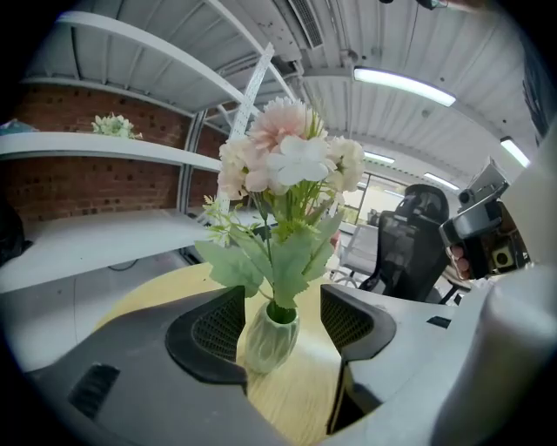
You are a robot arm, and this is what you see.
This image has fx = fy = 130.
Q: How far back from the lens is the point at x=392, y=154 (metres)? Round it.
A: about 2.6 m
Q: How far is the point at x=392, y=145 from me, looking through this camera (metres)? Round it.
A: about 2.4 m
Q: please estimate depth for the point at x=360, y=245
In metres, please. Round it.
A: about 1.3 m
